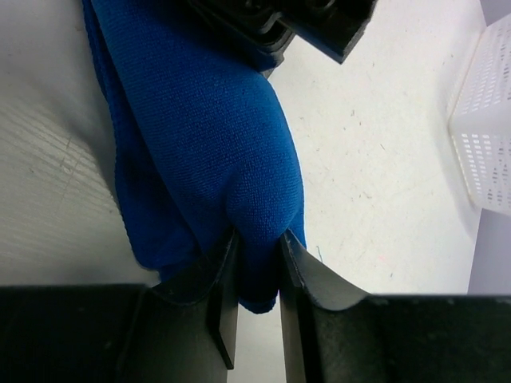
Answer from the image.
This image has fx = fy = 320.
How much does the wrist need to advance for the fingertips to be even with the blue towel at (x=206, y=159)? No need to be exact. -> About 8 mm, forward only.
How much does the wrist need to advance for the fingertips to be even with the white perforated basket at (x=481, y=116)? No need to be exact. -> About 264 mm, forward only.
What is the lateral distance, with direction, from the gripper tips to the white perforated basket? No need to be exact. -> Maybe 293 mm to the right.
From the wrist camera, does the blue towel show up left or right of the gripper? -> left
